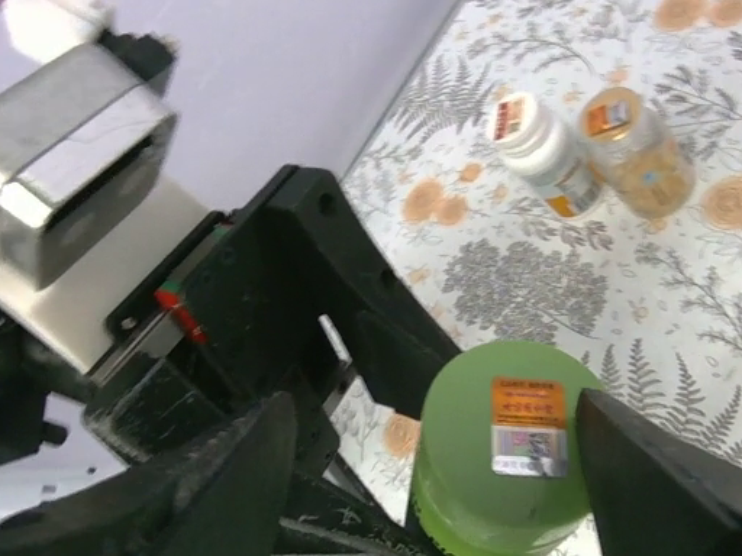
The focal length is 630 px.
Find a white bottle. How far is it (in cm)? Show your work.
Position in the image: (541, 151)
Endpoints: (522, 175), (568, 129)
Size in pixels = sqrt((568 - 522)^2 + (175 - 129)^2) = 65 px
True size ≈ 4.3 cm
Depth = focal length * true size / size in pixels = 630 * 4.3 / 65 = 41.7 cm
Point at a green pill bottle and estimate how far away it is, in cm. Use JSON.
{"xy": [497, 484], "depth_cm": 14.3}
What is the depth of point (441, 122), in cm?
61.6
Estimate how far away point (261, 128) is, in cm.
68.7
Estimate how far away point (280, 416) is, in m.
0.14
